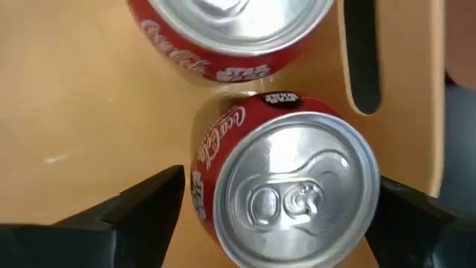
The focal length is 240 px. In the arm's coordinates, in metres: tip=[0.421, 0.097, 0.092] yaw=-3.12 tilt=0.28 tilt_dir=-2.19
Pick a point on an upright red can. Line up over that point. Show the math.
Upright red can: pixel (286, 201)
Where the gripper would land: (264, 176)
Error right in the picture: about -0.003 m
Error up in the picture: about 0.004 m
Picture right, in the arm's axes = (cos(yaw), sin(yaw)) = (cos(-3.12), sin(-3.12)) = (-1.000, -0.022)
Picture up, in the arm's axes = (-sin(yaw), cos(yaw)) = (0.022, -1.000)
Move = error right * picture right + error up * picture up = -0.003 * (-1.000, -0.022) + 0.004 * (0.022, -1.000) = (0.003, -0.004) m
Goal = tip + move = (0.421, 0.097) + (0.003, -0.004) = (0.424, 0.093) m
Length of the move = sqrt(0.003^2 + (-0.004)^2) = 0.005 m
Already lined up (within 0.02 m)? 0.005 < 0.02, so yes
